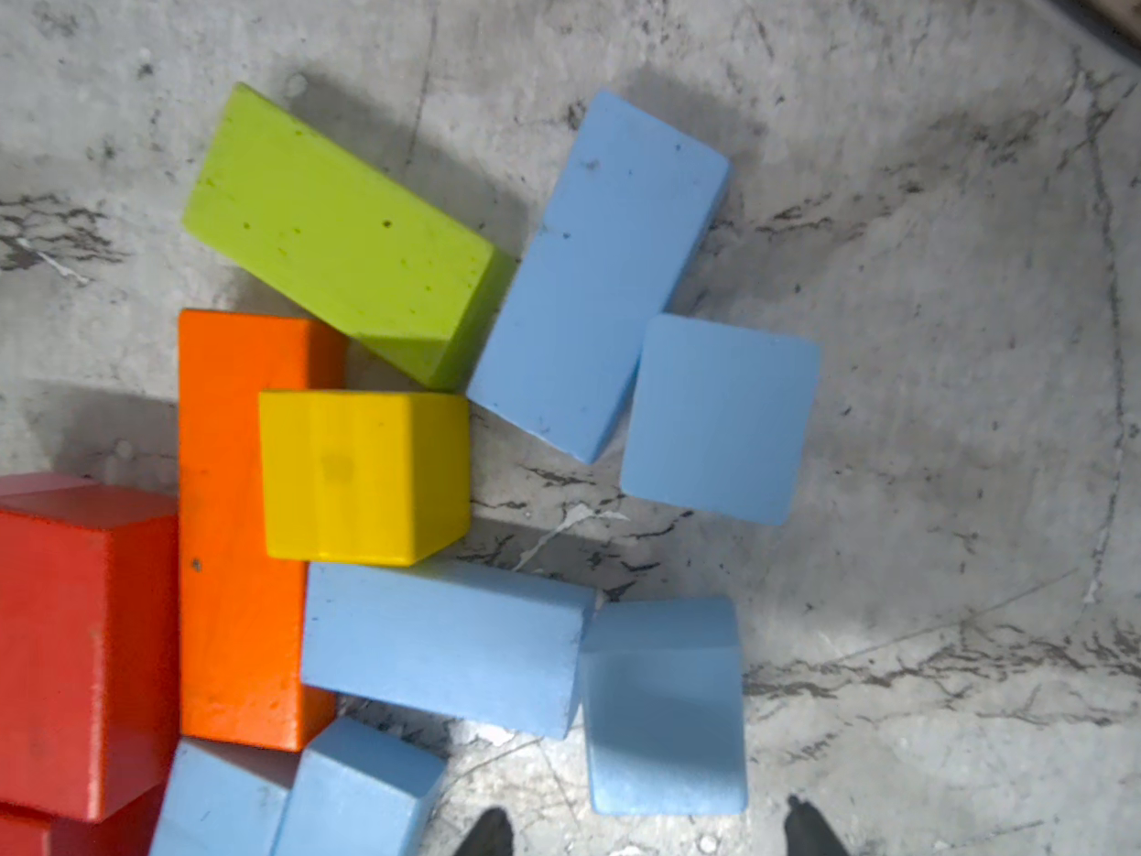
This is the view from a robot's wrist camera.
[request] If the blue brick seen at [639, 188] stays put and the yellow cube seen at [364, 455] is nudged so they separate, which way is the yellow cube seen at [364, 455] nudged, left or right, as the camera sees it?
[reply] Left
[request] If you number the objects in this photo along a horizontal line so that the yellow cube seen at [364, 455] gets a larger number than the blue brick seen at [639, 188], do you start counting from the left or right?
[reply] Right
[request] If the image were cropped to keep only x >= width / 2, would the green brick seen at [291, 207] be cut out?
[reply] Yes
